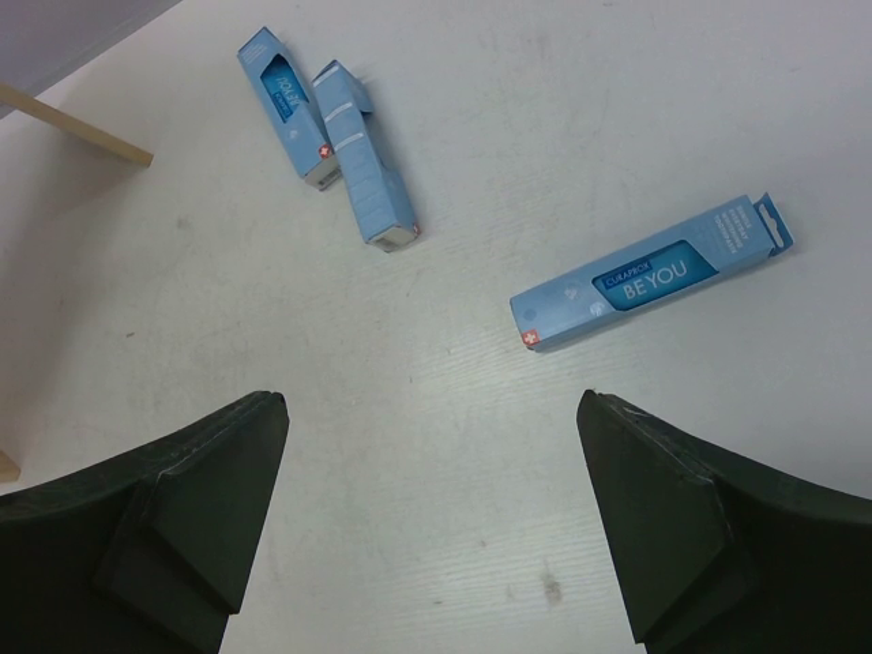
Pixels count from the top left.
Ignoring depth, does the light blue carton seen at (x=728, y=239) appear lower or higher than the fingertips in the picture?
Higher
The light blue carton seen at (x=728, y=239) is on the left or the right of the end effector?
Right
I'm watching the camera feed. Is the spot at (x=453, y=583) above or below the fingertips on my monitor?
Below
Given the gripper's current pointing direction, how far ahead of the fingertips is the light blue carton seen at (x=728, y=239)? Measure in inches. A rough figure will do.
6 inches
